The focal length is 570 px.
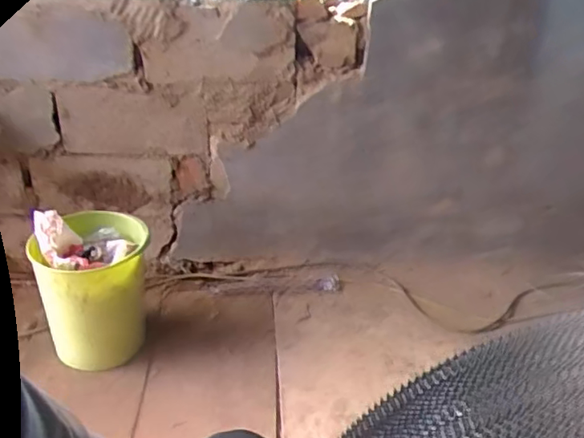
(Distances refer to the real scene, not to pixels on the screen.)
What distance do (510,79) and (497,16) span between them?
16.5 centimetres

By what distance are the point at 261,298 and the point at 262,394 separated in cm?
27.0

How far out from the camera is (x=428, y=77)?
133.4cm

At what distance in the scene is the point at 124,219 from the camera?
46.76 inches

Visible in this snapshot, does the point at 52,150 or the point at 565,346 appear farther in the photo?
the point at 52,150

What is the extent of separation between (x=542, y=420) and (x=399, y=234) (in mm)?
1215

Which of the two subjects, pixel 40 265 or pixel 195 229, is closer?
pixel 40 265

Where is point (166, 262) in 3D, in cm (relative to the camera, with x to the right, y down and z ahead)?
(-32.1, 11.2, 146.2)

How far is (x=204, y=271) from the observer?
4.843ft

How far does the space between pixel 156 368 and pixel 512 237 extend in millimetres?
1047

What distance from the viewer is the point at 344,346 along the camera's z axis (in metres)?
1.33

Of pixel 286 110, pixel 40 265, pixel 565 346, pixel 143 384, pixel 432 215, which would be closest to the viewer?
pixel 565 346

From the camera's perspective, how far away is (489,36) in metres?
1.33

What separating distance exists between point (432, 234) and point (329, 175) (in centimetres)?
33.7

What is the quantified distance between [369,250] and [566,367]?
121.5cm

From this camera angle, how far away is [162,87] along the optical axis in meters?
1.21

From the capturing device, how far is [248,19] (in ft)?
3.76

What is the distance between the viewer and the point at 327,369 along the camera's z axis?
1268 mm

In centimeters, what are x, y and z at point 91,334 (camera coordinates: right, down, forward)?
(-39.4, 22.8, 112.7)

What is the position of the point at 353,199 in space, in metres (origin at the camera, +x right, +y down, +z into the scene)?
(0.167, -0.054, 1.562)

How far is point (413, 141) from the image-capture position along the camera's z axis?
1.47 m

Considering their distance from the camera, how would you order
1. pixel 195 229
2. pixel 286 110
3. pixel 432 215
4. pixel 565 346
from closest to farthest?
pixel 565 346 → pixel 286 110 → pixel 195 229 → pixel 432 215

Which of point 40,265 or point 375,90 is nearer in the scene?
point 40,265
